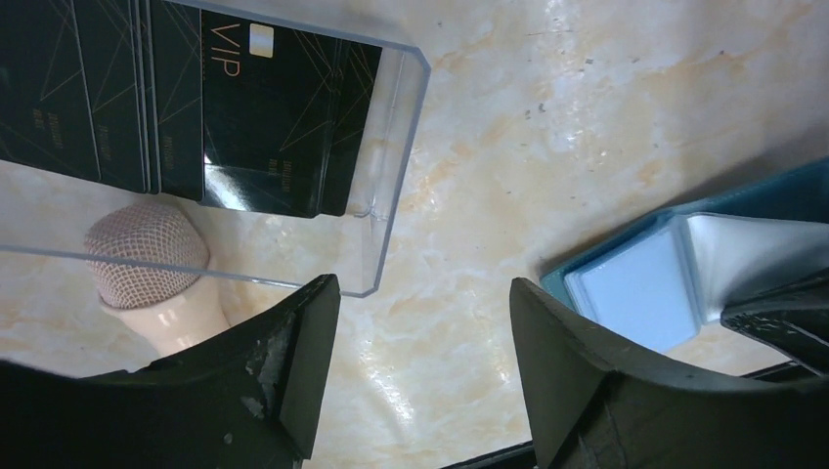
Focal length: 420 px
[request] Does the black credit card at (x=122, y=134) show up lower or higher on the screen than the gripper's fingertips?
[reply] The black credit card at (x=122, y=134) is higher in the 2D image.
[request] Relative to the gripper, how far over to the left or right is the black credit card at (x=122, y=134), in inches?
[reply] Approximately 4.8 inches left.
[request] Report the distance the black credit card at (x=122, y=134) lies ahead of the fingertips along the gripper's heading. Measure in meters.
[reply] Estimated 0.060 meters.
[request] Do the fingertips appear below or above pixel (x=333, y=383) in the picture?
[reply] The fingertips appear above pixel (x=333, y=383) in the picture.
